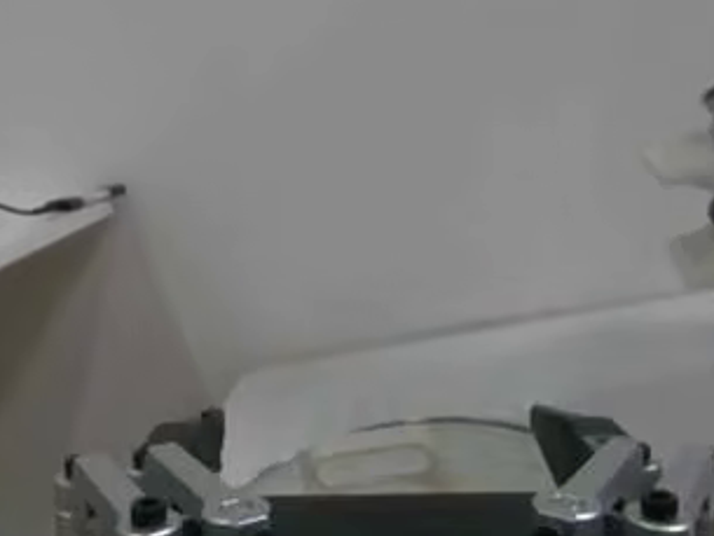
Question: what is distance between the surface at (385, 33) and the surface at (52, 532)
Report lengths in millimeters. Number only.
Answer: 705

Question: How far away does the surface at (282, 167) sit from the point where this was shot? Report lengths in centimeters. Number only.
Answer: 78.4

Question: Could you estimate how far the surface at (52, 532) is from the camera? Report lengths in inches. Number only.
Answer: 36.8

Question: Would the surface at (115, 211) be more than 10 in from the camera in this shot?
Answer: Yes.

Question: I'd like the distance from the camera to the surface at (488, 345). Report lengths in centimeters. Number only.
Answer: 74.5

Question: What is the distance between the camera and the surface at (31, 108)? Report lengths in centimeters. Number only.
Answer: 79.7

